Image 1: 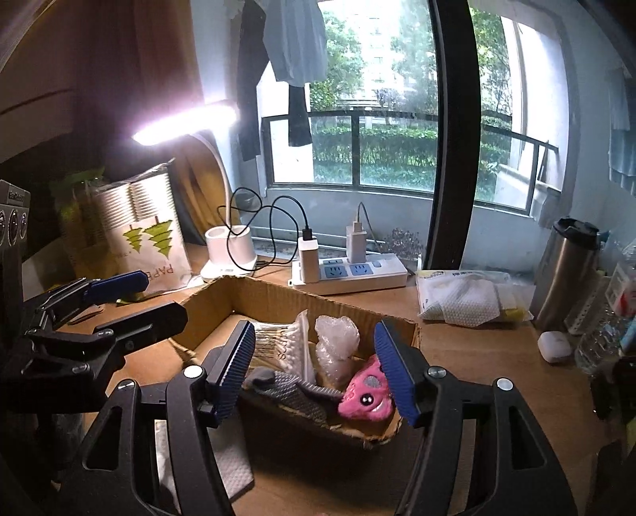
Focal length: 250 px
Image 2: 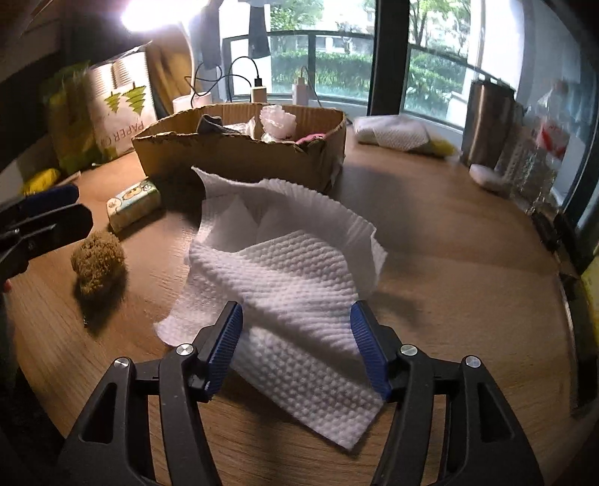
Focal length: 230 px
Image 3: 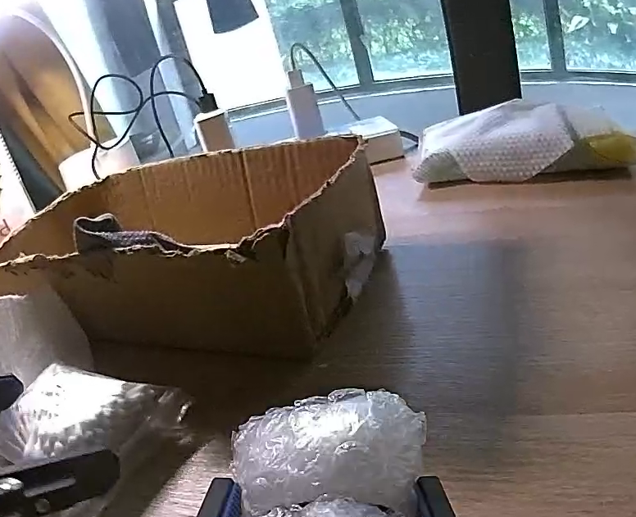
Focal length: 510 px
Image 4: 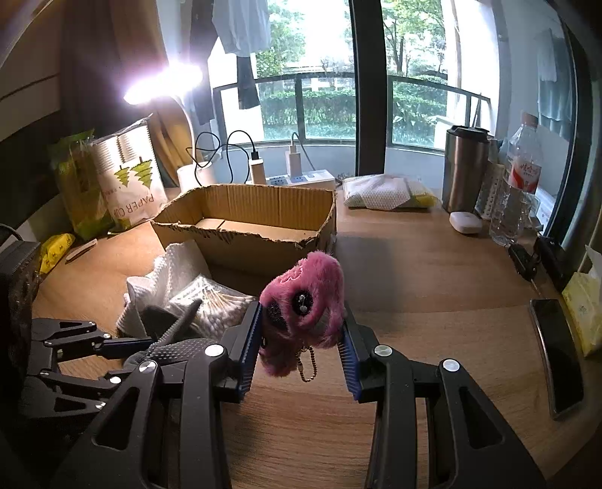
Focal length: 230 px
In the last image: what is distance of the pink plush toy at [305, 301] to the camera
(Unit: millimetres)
I'd say 107 millimeters.
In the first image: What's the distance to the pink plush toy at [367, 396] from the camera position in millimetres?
About 189 millimeters.
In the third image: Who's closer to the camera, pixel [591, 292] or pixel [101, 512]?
Closer: pixel [101, 512]
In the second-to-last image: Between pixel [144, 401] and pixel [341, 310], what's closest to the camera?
Pixel [144, 401] is nearer.
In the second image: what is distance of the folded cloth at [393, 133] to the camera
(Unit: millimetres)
314 millimeters.
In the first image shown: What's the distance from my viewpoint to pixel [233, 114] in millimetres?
It's roughly 253 millimeters from the lens.
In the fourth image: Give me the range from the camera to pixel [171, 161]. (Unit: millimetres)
It's roughly 520 millimeters from the lens.
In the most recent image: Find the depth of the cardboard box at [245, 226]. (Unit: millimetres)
It's about 388 millimeters away.
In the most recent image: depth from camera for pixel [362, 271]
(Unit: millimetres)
Approximately 283 millimeters.
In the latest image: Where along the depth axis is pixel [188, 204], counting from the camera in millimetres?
Close to 382 millimeters.
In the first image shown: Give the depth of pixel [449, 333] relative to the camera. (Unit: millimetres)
Looks like 288 millimeters.
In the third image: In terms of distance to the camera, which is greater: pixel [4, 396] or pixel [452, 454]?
Farther: pixel [4, 396]
